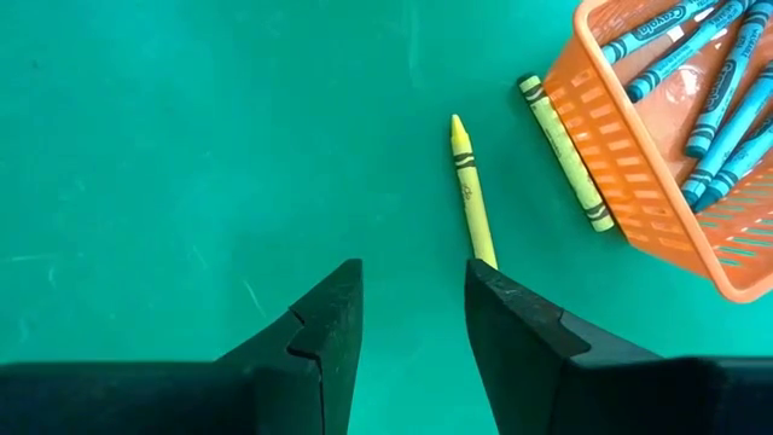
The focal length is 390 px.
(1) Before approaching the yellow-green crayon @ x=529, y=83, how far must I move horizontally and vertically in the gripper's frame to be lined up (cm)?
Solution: right 5.5 centimeters, up 4.9 centimeters
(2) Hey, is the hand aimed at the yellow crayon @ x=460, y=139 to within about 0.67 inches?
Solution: no
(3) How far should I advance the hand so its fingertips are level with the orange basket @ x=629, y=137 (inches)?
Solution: approx. 1.5 inches
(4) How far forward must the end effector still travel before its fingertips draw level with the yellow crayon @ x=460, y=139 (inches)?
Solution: approx. 3.0 inches
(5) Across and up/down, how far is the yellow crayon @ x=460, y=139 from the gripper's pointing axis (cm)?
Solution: right 2.3 centimeters, up 2.6 centimeters
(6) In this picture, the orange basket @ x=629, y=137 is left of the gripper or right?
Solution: right
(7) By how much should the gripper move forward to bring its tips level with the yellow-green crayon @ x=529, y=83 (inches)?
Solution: approx. 3.5 inches
